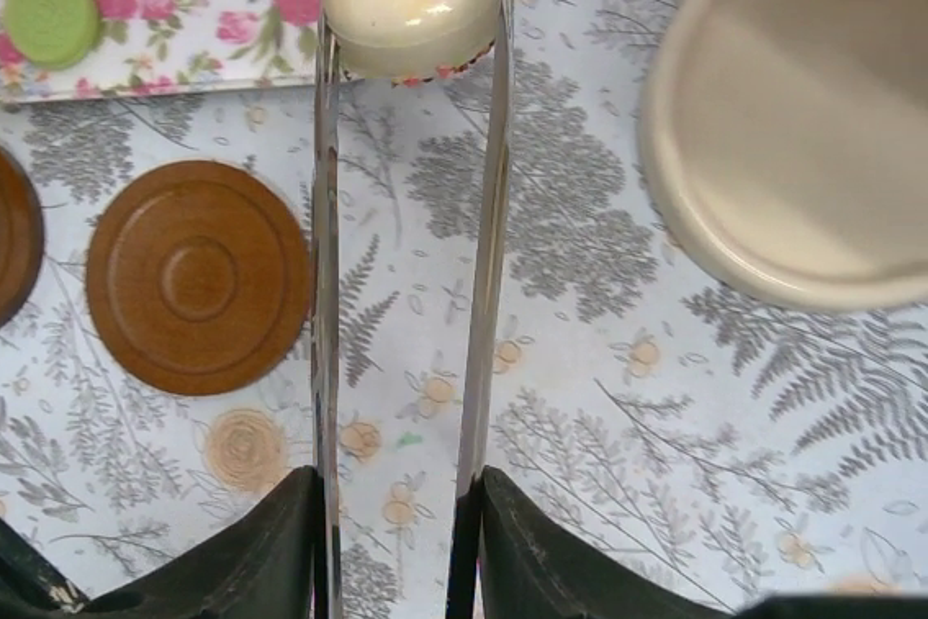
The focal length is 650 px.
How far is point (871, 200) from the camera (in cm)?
26.5
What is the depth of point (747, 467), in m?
0.285
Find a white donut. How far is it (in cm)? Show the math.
Pixel: (391, 40)
Endpoints: (339, 41), (491, 41)
Apparent size = 491 - 339 = 152 px
True size ≈ 4.7 cm
Distance from the camera = focal length * true size / apparent size = 650 * 4.7 / 152 = 20.1 cm
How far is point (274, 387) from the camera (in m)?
0.309
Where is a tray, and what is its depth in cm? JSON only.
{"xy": [159, 48], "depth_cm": 30.5}
